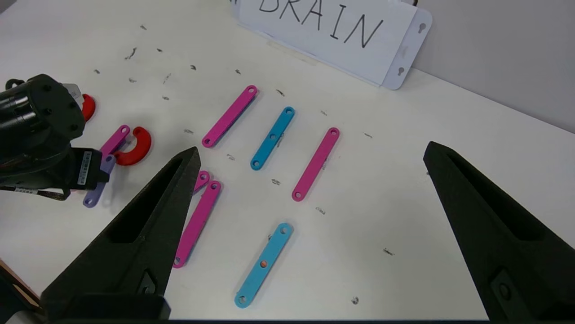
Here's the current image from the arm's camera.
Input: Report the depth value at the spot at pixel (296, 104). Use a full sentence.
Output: The distance between the camera and the spot at pixel (296, 104) comes out to 0.480 metres.
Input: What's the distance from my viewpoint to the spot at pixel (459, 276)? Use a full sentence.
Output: Looking through the camera, the spot at pixel (459, 276) is about 0.366 metres away.
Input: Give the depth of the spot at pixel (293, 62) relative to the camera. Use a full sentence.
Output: The spot at pixel (293, 62) has a depth from the camera of 0.513 metres.
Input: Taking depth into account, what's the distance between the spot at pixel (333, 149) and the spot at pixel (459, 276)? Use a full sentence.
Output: The spot at pixel (459, 276) lies at a distance from the spot at pixel (333, 149) of about 0.234 metres.
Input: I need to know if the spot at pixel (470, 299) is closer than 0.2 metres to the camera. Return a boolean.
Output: False
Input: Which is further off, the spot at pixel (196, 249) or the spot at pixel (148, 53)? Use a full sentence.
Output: Of the two, the spot at pixel (196, 249) and the spot at pixel (148, 53), the farther is the spot at pixel (148, 53).
